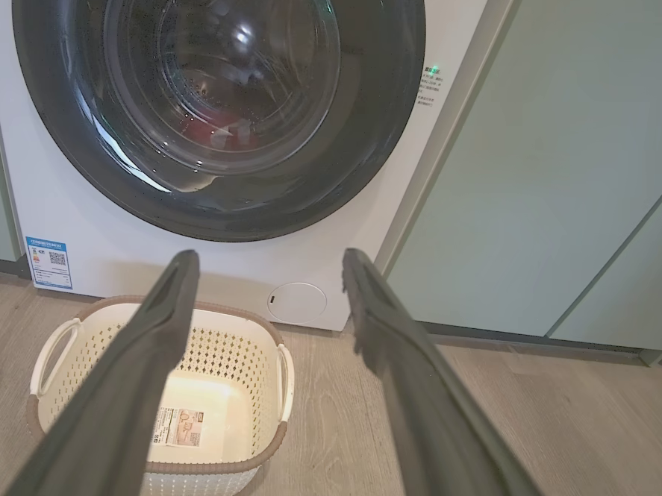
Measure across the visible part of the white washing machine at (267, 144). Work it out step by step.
True size ≈ 60.8 cm
Endpoints: (3, 144), (425, 144)
Size in pixels = 425 - 3 = 422 px
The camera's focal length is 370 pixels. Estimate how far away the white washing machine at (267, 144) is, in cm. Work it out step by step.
Depth = focal length × true size / size in pixels = 370 × 60.8 / 422 = 53.3 cm
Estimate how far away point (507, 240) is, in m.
0.632
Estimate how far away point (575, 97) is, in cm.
49.6
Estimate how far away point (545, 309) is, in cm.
73.5
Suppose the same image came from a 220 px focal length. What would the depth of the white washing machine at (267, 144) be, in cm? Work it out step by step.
Depth = focal length × true size / size in pixels = 220 × 60.8 / 422 = 31.7 cm
